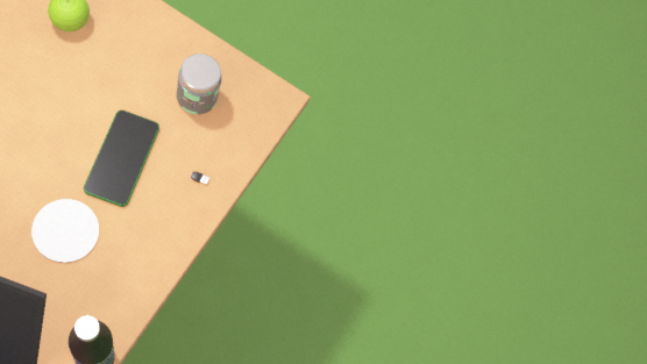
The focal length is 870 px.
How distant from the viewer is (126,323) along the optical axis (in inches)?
51.61

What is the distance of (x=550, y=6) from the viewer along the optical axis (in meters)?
2.568

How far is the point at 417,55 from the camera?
2.421 metres

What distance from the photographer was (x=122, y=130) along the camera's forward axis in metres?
1.411

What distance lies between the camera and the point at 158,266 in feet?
4.438

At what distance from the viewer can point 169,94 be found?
1.460 m

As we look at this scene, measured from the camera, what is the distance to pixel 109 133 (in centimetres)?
140.5
